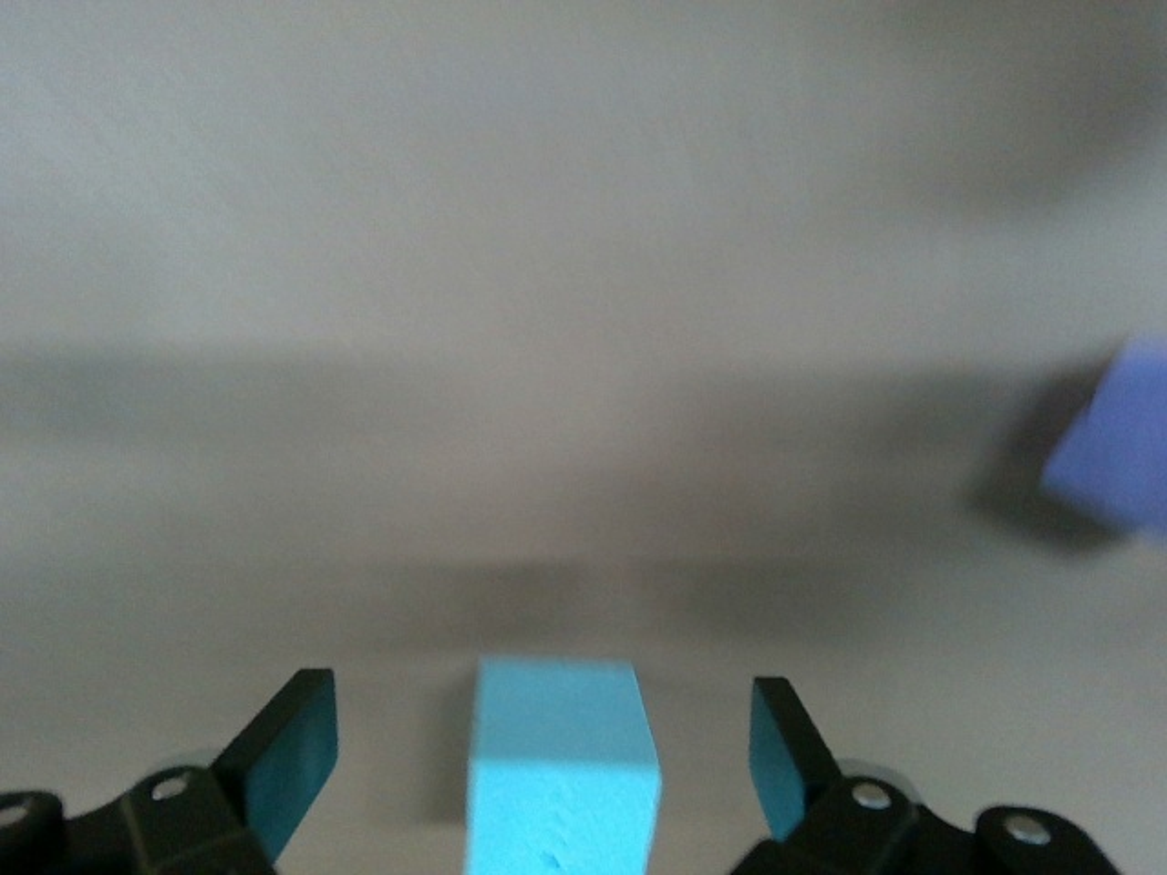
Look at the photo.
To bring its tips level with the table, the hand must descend 10.0 cm.
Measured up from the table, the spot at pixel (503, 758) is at 5.5 cm.
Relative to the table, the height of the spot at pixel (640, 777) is 6.1 cm.
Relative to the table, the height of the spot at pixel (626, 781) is 6.1 cm.
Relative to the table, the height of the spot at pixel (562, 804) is 6.3 cm.
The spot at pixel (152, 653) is 0.0 cm above the table.
